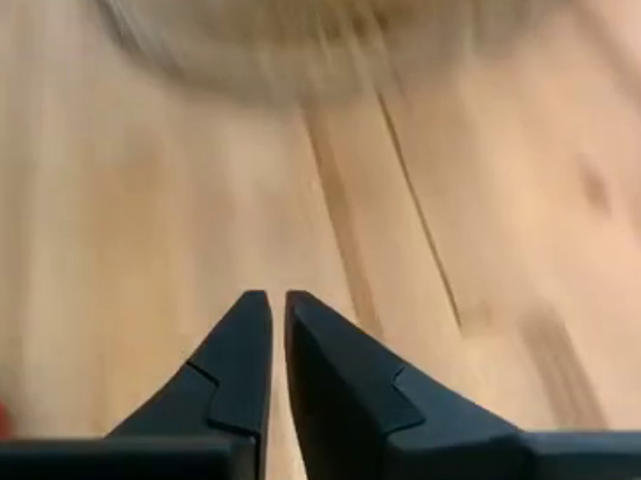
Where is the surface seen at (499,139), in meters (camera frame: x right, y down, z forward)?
(0.085, -0.049, 0.293)

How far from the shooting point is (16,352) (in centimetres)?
27.3

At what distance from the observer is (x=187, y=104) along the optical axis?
12.76 inches

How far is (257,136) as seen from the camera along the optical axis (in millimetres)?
310

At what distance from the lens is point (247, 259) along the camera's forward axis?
281 mm

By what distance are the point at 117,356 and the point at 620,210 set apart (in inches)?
9.41

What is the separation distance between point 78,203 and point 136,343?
93 mm

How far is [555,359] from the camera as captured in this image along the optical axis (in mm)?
249

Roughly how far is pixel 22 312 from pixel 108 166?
93 millimetres

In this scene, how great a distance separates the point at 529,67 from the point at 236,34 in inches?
6.40

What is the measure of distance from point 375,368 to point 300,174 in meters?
0.227

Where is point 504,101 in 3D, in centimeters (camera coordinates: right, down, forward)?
(9.0, -7.0, 30.1)

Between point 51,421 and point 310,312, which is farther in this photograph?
point 51,421

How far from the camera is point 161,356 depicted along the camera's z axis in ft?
0.869

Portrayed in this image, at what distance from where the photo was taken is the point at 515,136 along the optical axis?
29.2cm

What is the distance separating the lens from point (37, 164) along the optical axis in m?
0.320

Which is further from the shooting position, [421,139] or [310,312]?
[421,139]

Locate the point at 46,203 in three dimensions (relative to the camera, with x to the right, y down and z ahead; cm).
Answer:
(-15.6, -2.1, 30.8)

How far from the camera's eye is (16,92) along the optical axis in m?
0.348

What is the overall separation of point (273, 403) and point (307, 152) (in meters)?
0.129

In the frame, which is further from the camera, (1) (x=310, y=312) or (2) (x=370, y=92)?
(2) (x=370, y=92)
